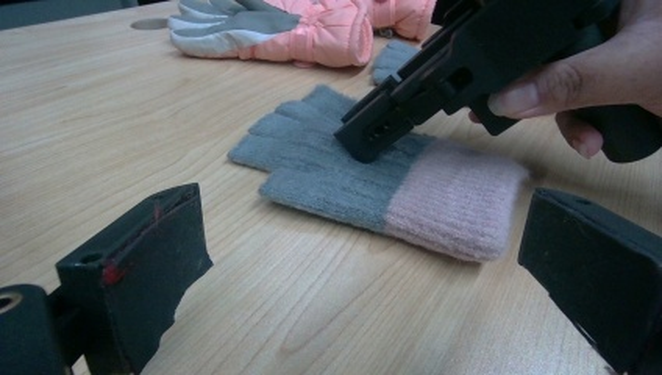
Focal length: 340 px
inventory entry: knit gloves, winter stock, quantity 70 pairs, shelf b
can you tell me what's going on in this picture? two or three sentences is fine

a hand is holding a black tool with its tip over a grey knit glove with a pink cuff, lying on a light wooden table. some pink padded gloves and part of another grey knit one are further back. dark gripper jaws show at the left and right edges.

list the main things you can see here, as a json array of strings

["grey knit glove with pink cuff", "pink and grey padded gloves", "black handheld tool", "hand", "wooden table", "dark gripper jaws"]

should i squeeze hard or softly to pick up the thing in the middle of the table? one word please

softly

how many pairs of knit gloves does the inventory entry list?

the entry lists 70 pairs of knit gloves.

Where along the depth axis is the glove at x=352, y=177, counting from the camera? In m, please. No need to be exact. Return JSON.

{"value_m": 0.18}

